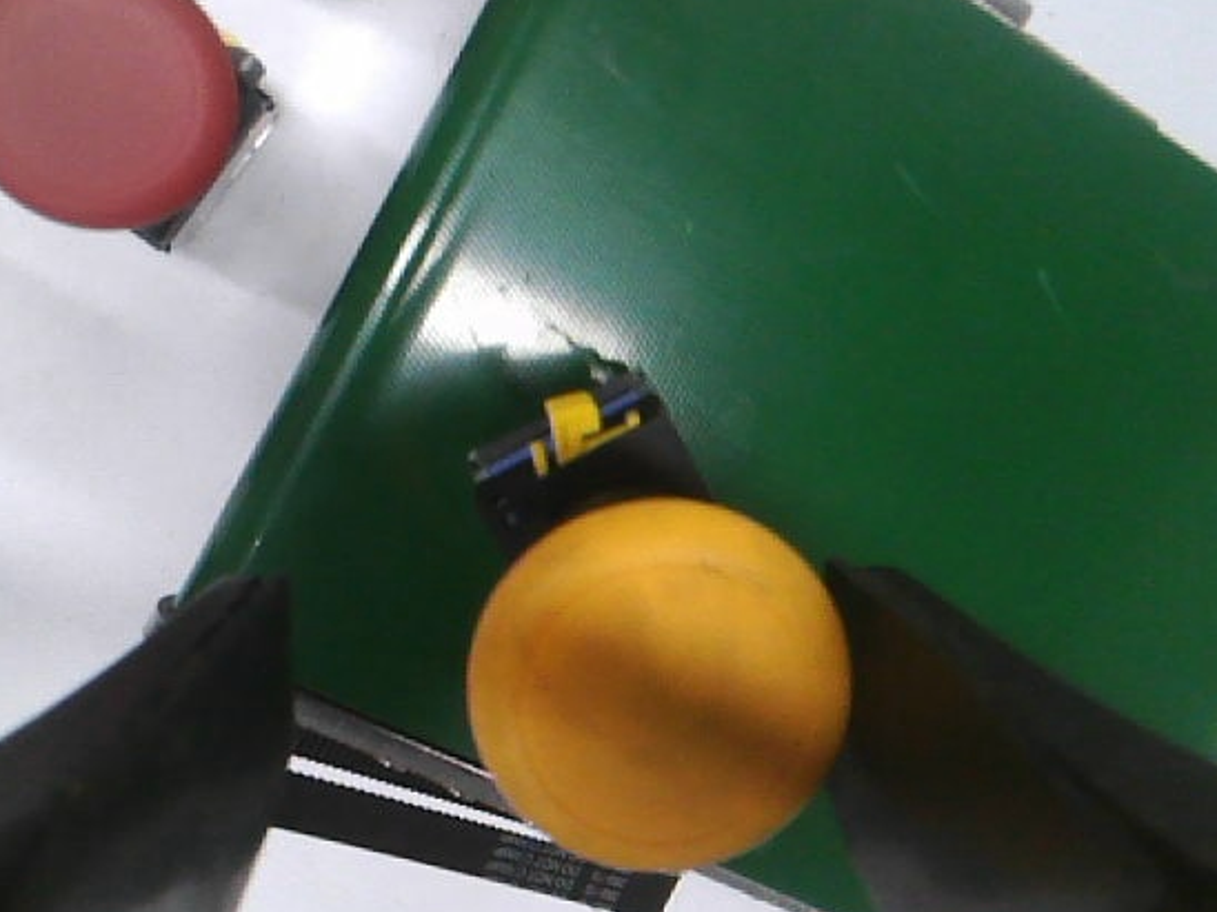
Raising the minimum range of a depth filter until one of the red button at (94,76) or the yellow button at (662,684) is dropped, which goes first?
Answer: the yellow button
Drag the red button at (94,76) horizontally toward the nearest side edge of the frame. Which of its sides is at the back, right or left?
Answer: right
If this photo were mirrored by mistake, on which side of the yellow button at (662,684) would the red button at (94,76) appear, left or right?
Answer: right
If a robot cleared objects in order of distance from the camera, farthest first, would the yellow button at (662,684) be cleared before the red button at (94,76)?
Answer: no
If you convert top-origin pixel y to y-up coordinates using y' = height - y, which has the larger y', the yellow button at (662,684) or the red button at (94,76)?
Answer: the red button
